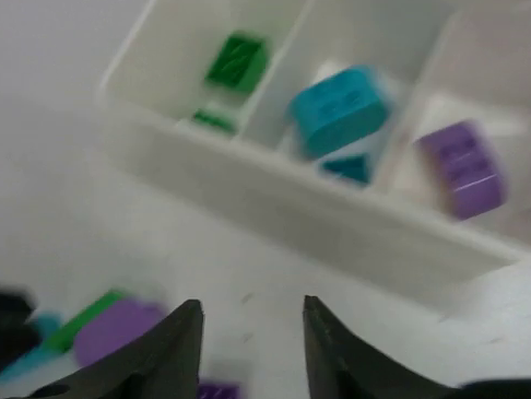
(1) In a photo editor, should I drag the green brick at (x=239, y=65) left or right to bring it horizontally closer to the small purple brick at (x=463, y=157)?
Solution: right
(2) Would pulling the small purple brick at (x=463, y=157) to the left bring it closer to the centre of the photo?
Solution: yes
(3) Scanning this photo from top to bottom, which do you reach first, the green brick at (x=239, y=65) or the small purple brick at (x=463, y=157)?
Solution: the green brick
